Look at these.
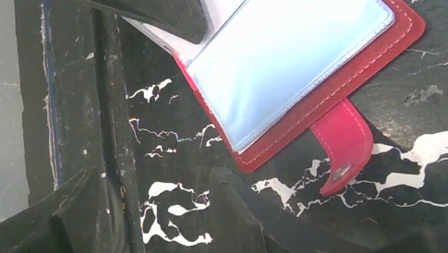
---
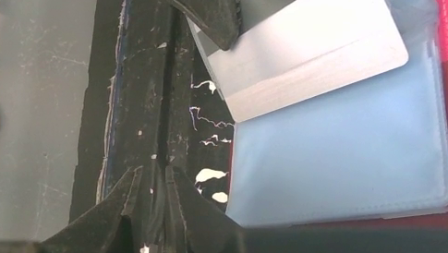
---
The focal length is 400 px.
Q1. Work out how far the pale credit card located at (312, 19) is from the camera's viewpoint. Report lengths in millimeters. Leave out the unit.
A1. 148

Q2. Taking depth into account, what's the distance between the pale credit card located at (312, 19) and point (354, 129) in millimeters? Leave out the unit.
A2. 42

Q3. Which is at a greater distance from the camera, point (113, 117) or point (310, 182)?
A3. point (113, 117)

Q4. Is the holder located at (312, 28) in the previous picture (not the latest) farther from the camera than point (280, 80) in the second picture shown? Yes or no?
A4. yes

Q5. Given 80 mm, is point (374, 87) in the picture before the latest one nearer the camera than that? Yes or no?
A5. no

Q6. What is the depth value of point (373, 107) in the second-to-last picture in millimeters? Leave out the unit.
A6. 182

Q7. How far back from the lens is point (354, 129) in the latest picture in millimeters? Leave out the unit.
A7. 148

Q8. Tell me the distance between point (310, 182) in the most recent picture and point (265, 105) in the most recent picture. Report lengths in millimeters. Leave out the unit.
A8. 39

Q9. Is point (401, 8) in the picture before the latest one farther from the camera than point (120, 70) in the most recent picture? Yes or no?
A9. no

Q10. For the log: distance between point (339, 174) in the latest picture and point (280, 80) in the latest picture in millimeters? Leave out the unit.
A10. 43

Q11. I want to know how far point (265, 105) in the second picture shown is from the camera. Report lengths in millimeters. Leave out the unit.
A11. 176

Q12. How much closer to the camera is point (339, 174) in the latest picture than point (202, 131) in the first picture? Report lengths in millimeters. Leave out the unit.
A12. 89

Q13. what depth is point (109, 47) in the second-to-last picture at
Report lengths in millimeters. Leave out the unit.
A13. 295

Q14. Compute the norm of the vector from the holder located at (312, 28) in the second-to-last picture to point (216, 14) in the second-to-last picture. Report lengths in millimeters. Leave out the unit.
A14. 56

